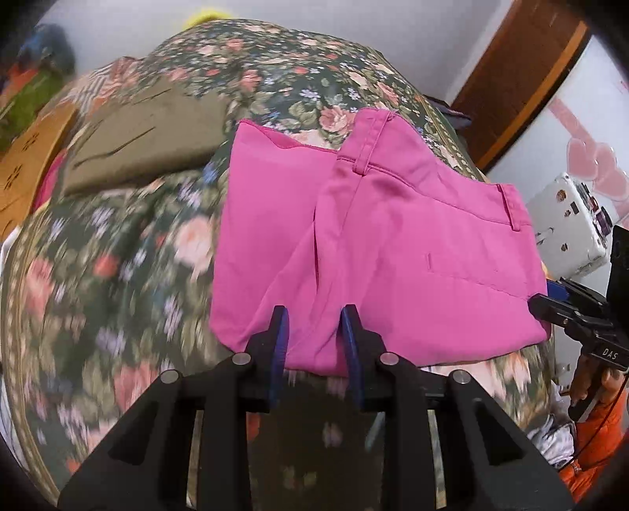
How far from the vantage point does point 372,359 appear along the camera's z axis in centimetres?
7.4

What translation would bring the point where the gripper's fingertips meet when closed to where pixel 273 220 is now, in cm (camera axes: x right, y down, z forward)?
(-2.4, -5.4, 0.7)

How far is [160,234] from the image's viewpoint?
183 mm

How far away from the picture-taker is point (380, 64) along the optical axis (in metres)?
0.441

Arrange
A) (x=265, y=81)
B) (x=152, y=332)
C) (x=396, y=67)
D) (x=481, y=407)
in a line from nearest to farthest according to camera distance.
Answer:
(x=481, y=407), (x=152, y=332), (x=265, y=81), (x=396, y=67)

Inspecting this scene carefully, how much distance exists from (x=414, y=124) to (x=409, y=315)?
398mm

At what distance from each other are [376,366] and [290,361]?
4.6cm

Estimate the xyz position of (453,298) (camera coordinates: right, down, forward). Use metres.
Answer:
(0.079, 0.026, 0.120)

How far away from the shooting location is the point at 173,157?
0.205m

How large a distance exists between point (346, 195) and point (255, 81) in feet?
0.930

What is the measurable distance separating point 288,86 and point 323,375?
1.188 feet

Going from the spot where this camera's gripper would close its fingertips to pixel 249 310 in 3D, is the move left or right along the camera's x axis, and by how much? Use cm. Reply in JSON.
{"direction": "left", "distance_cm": 3.4}

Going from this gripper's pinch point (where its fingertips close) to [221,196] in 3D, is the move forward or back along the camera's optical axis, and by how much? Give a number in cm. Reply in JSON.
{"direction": "forward", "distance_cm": 5.2}

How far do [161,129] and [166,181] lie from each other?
0.072 metres

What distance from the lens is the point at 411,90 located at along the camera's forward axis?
1.329 ft

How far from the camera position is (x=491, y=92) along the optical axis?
50.79 inches

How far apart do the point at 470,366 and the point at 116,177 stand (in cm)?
34.5

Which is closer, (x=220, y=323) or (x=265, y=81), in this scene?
(x=220, y=323)

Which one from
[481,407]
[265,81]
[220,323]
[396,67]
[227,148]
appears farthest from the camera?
[396,67]

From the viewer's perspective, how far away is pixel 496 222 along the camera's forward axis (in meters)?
0.162

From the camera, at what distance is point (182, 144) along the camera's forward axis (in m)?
0.210

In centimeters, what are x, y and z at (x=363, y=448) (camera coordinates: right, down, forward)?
(2.4, 9.8, 9.0)

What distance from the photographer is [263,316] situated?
113mm

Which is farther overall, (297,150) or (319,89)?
(319,89)

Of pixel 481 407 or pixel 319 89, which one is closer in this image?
pixel 481 407

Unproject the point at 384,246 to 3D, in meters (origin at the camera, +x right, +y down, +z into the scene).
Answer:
(0.037, -0.004, 0.127)

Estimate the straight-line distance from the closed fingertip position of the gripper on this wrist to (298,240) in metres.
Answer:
0.043
